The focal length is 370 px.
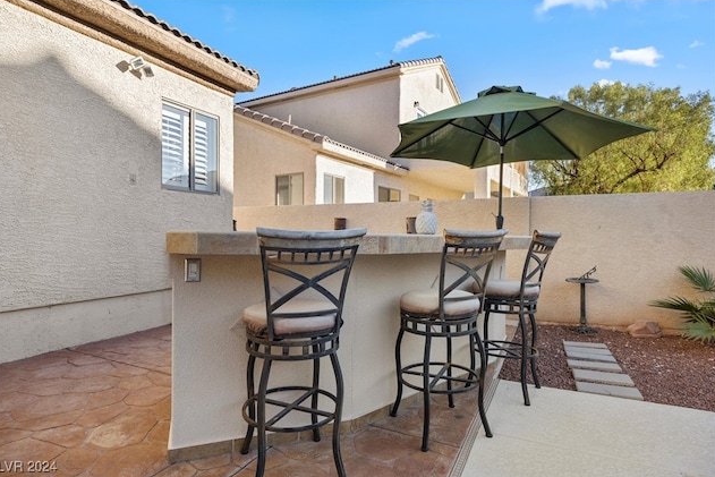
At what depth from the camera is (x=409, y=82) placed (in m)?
12.3

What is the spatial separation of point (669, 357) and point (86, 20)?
761 cm

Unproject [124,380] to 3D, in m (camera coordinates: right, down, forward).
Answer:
(-2.09, 1.27, 3.34)

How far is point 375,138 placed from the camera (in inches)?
492

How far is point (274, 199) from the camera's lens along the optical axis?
10832 mm

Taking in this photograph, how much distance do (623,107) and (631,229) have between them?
819 cm

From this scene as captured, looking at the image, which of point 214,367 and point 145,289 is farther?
point 145,289

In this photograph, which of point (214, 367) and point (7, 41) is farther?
point (7, 41)

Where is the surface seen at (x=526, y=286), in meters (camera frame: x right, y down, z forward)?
(1.37, 0.38, 3.04)

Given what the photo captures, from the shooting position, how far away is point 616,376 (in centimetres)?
354

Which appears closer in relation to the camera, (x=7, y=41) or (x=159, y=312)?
(x=7, y=41)

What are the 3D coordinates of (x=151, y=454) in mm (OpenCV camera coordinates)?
(-1233, 1293, 2235)

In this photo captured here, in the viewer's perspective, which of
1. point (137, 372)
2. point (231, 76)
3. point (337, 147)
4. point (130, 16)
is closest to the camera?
point (137, 372)

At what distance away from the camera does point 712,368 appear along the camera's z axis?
374cm

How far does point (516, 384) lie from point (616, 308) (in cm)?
299

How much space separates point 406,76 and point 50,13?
387 inches

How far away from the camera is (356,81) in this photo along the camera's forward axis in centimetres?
1246

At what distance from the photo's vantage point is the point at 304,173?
33.3 feet

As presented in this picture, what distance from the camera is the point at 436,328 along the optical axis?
305 cm

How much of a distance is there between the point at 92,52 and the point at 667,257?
778cm

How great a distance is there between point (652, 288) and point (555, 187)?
7293 mm

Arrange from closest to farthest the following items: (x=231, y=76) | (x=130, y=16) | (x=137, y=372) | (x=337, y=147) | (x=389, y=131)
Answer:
(x=137, y=372), (x=130, y=16), (x=231, y=76), (x=337, y=147), (x=389, y=131)

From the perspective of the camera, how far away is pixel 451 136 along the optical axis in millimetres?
4740
